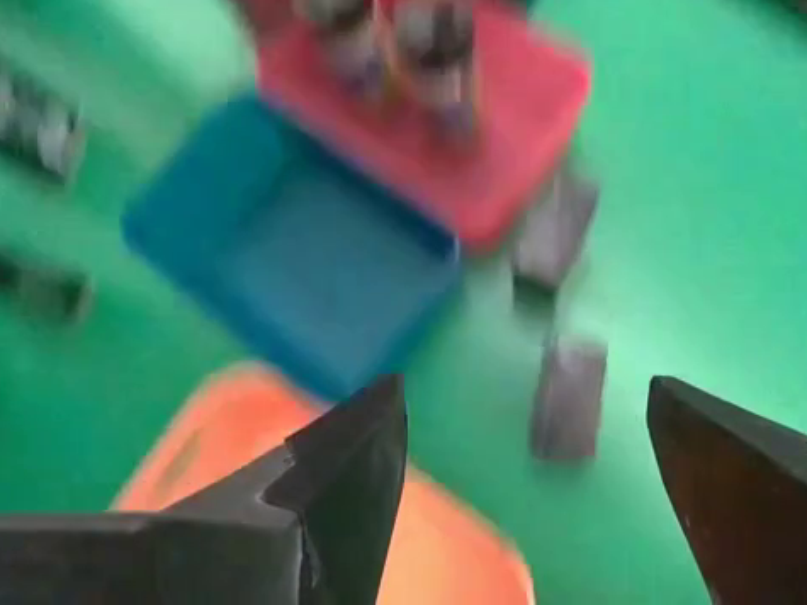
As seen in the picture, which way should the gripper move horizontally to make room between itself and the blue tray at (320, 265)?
Right
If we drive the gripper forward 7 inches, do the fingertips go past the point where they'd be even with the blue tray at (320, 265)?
No
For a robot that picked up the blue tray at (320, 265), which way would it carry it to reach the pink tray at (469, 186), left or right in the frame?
Right
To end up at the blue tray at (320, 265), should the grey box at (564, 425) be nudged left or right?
Left
